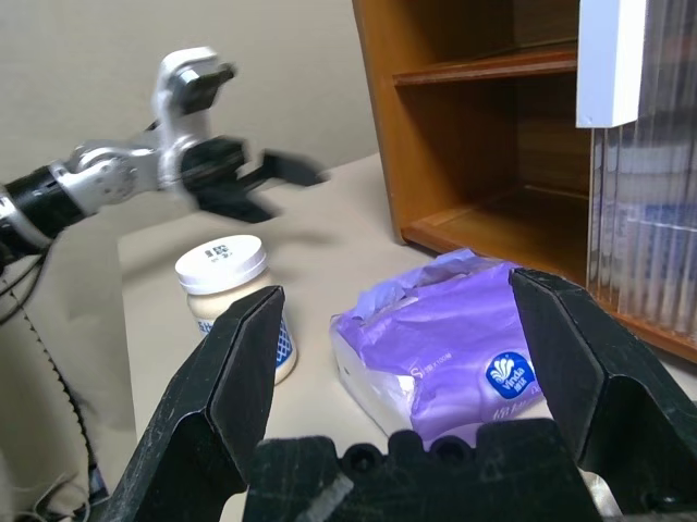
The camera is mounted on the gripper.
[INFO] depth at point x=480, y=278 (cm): 23.2
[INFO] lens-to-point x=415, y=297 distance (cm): 22.1
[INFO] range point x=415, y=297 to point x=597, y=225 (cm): 11.6
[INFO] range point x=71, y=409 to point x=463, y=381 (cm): 115.4
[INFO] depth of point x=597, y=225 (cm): 24.2
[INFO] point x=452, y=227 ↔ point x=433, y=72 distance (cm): 14.5
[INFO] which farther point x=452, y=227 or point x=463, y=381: point x=452, y=227
